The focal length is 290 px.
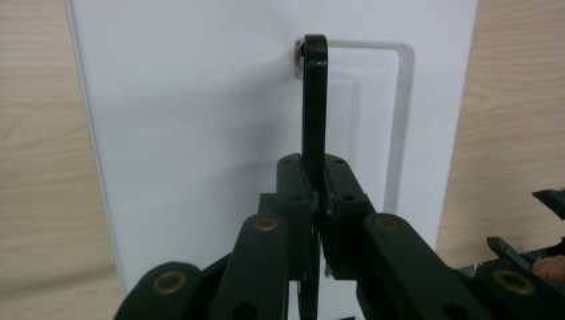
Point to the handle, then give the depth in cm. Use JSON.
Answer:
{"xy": [315, 100], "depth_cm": 9.1}

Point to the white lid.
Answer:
[200,134]

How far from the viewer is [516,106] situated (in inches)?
14.78

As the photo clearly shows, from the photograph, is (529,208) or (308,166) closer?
(308,166)

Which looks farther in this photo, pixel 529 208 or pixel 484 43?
pixel 529 208

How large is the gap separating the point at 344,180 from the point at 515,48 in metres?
0.403

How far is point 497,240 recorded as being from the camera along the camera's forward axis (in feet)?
0.989

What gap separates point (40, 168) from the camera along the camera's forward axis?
0.822 feet

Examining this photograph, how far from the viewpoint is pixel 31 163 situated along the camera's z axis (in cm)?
24.8

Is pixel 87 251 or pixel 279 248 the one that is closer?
pixel 279 248

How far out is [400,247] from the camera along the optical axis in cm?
6.5

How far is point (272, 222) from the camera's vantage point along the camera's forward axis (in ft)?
0.243

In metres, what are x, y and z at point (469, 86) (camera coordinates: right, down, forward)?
(0.230, -0.090, 0.349)

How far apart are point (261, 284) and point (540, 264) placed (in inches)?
16.05

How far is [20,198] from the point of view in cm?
25.2

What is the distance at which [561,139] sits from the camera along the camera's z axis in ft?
1.351

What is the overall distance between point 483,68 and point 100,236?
0.464 metres

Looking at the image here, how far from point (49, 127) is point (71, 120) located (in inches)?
0.69

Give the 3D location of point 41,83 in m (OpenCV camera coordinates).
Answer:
(-0.198, -0.063, 0.237)
